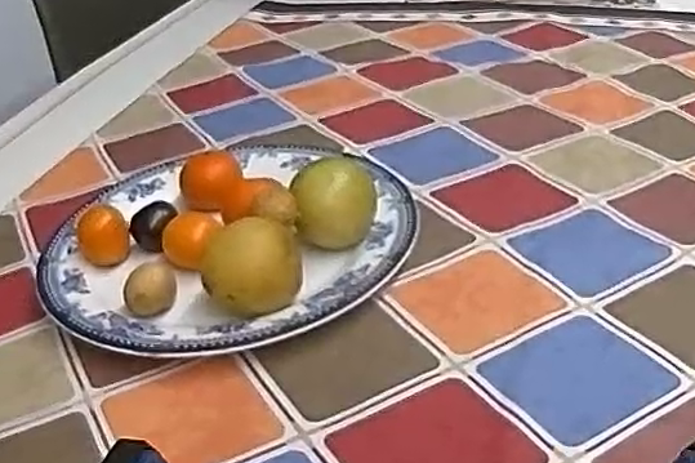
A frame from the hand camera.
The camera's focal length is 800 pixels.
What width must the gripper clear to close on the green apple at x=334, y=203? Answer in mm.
Looks like 46 mm.
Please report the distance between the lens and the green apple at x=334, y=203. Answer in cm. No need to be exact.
Roughly 42 cm.
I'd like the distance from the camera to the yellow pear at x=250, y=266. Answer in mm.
Approximately 370 mm.
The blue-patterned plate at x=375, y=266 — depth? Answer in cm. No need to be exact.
The blue-patterned plate at x=375, y=266 sits about 40 cm away.
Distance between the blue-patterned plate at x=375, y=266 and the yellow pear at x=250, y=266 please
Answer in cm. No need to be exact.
It comes to 7 cm.
